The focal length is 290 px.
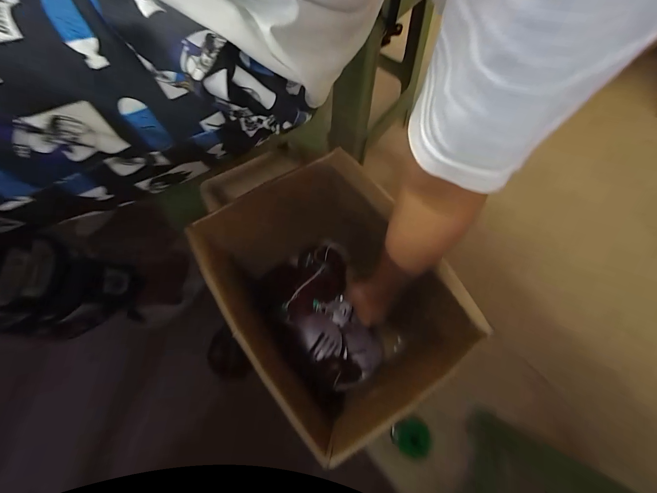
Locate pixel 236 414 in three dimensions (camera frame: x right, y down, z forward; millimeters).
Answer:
(-187, 342, 597)

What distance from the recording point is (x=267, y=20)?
236 mm

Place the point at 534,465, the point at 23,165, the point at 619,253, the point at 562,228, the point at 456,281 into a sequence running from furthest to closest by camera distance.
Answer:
the point at 562,228 → the point at 619,253 → the point at 534,465 → the point at 456,281 → the point at 23,165

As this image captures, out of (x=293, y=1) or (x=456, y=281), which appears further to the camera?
(x=456, y=281)

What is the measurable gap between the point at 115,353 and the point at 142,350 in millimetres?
55

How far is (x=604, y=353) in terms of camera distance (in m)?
1.071

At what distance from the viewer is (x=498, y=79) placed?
0.443 ft

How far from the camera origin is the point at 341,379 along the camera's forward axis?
2.107 feet

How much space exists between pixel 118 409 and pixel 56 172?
0.645 meters

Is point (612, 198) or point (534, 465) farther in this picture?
point (612, 198)

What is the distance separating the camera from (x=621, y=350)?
101.8cm

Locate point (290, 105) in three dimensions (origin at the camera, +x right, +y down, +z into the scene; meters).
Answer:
(-0.038, -0.138, 0.289)

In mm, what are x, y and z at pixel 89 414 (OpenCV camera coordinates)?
(-509, 358, 626)

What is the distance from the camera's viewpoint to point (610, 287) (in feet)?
4.136

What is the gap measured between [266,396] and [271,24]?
0.633 meters

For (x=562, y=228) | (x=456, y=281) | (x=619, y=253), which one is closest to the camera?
(x=456, y=281)

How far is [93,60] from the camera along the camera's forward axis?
0.715 ft

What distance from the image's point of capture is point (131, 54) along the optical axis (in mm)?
227

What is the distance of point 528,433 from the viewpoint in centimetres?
70.8

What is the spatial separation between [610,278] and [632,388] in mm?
541

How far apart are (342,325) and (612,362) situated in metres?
1.097

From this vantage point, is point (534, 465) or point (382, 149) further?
point (382, 149)

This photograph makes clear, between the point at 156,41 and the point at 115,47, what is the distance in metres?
0.031
